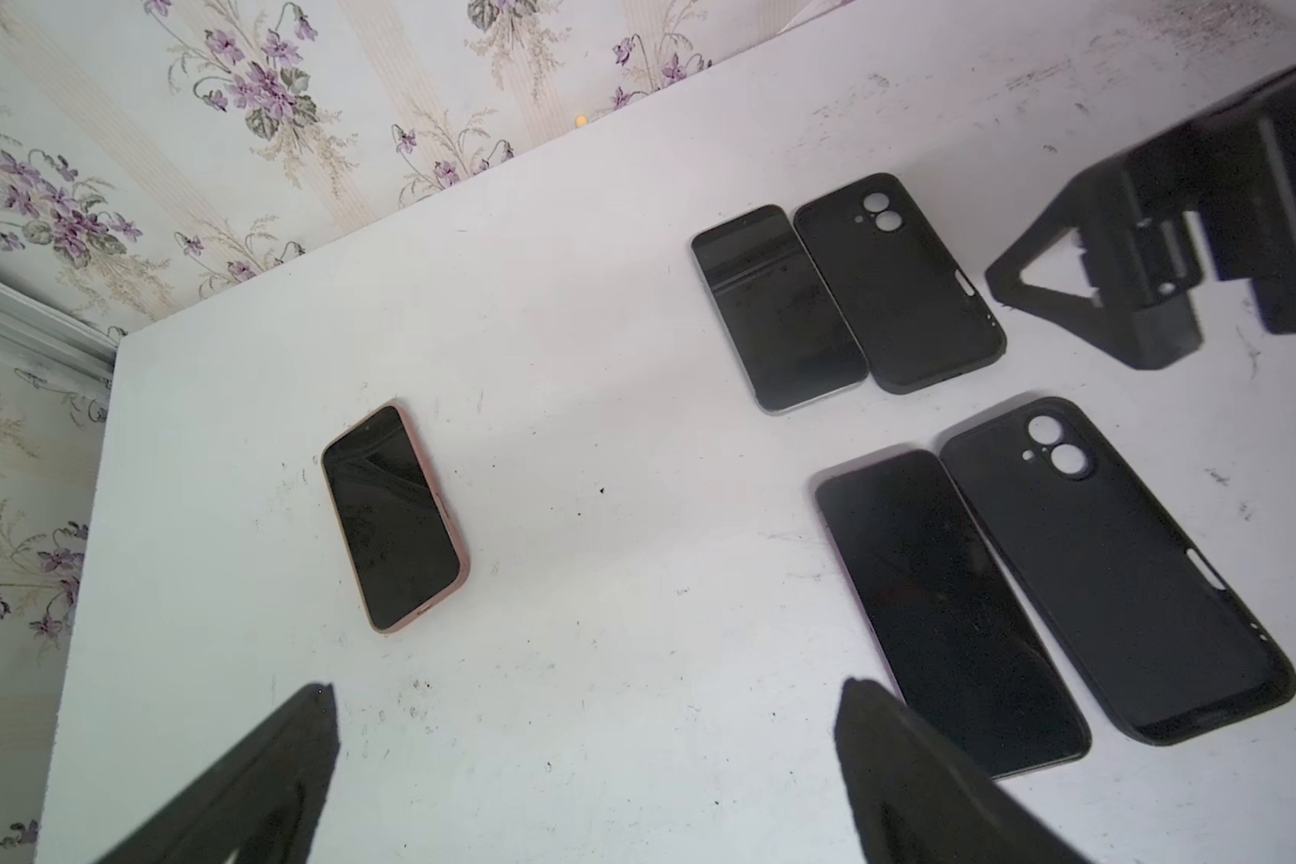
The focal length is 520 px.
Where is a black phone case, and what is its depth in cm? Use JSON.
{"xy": [1177, 658], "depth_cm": 23.8}
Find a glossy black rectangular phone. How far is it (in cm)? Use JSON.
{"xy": [408, 556], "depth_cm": 35.1}
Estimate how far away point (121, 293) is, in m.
0.52
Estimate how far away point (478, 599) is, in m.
0.34
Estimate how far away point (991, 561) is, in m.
0.27
